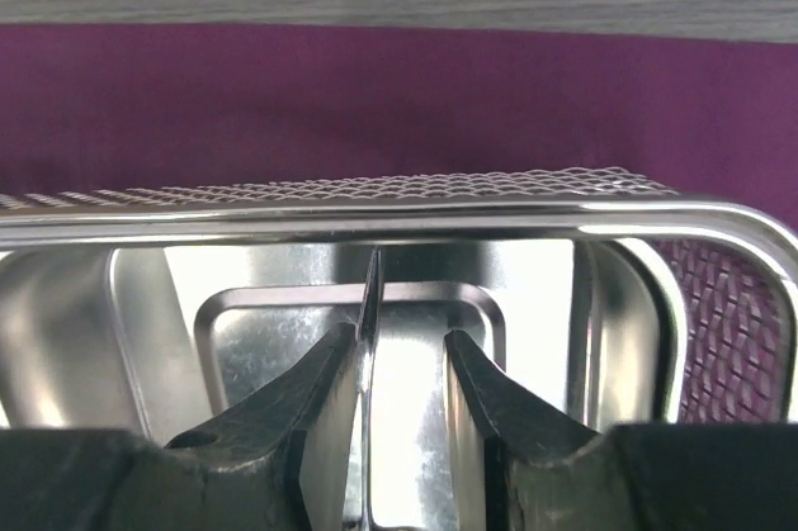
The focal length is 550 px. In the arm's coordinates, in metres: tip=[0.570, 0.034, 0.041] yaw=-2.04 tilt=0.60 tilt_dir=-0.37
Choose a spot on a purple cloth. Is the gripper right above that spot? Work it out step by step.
Purple cloth: at (797, 129)
Where the gripper would land: (400, 322)
Error right in the picture ≈ 0.104 m
Error up in the picture ≈ 0.056 m
Picture right, in the arm's axes = (cos(yaw), sin(yaw)) = (cos(-2.04), sin(-2.04)) = (-0.452, -0.892)
Picture up, in the arm's axes = (-sin(yaw), cos(yaw)) = (0.892, -0.452)
Move = error right × picture right + error up × picture up = 0.104 × (-0.452, -0.892) + 0.056 × (0.892, -0.452) = (0.003, -0.118) m
New position = tip + move = (0.570, 0.034) + (0.003, -0.118) = (0.573, -0.084) m
Length of the move = √(0.003² + (-0.118)²) = 0.118 m
Lined up (within 0.02 m)? 0.118 ≥ 0.02, so no
